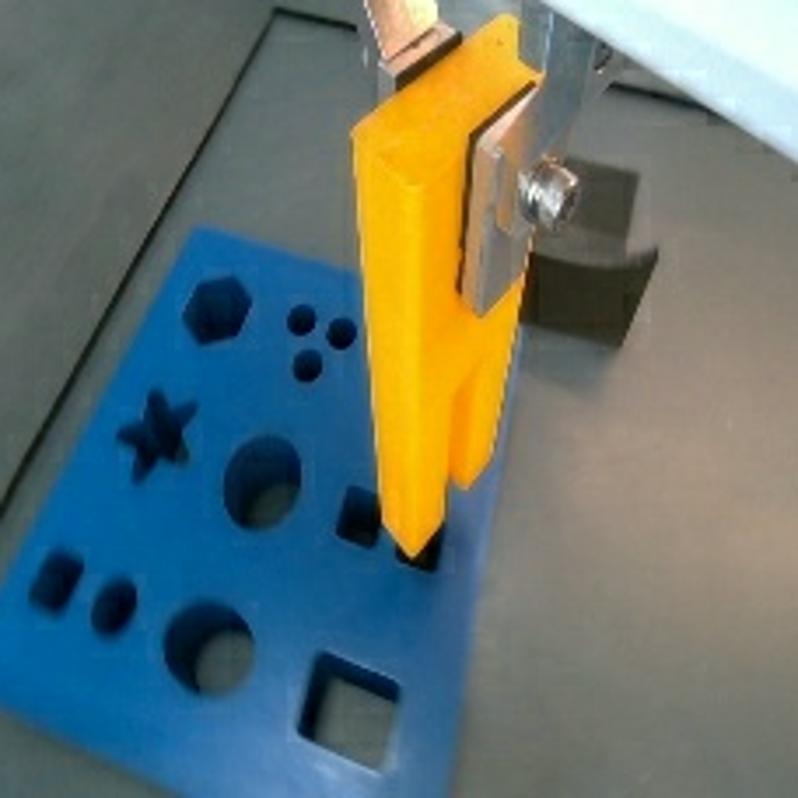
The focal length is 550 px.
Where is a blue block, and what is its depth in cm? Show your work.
Pixel: (239, 404)
Edge pixels: (77, 442), (472, 639)
Size in pixels = √((472 − 77)² + (639 − 442)²) = 441 px
True size ≈ 22.8 cm
Depth = focal length × true size ÷ size in pixels = 550 × 22.8 ÷ 441 = 28.4 cm
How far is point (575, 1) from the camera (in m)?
0.078
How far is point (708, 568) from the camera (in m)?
0.327
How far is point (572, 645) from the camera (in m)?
0.308
